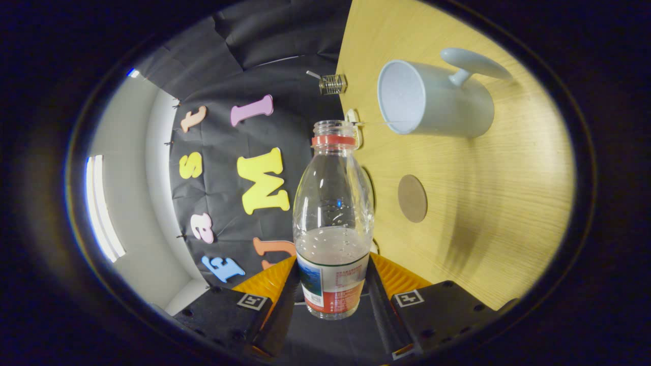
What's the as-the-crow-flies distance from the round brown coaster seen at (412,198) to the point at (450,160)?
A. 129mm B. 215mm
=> A
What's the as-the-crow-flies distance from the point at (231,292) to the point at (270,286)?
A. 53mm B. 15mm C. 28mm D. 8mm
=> C
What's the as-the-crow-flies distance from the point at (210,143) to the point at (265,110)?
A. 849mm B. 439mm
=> B
